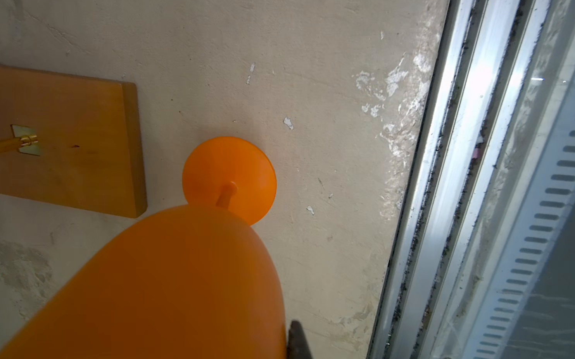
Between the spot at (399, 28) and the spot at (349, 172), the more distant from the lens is the spot at (349, 172).
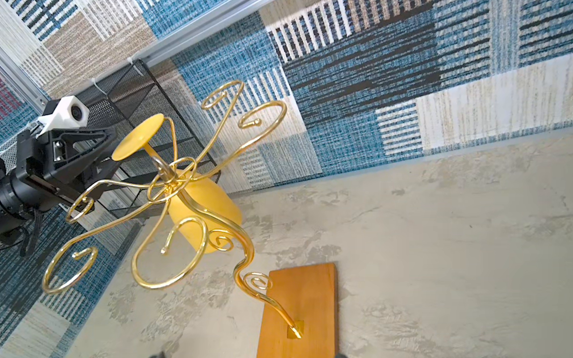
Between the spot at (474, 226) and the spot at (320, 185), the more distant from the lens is the spot at (320, 185).
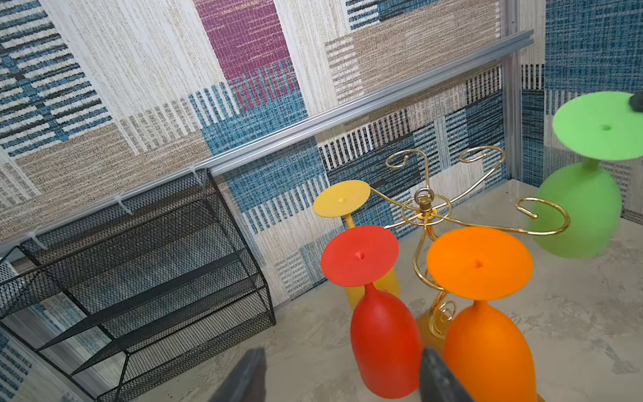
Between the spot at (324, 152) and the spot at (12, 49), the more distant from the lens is the spot at (324, 152).
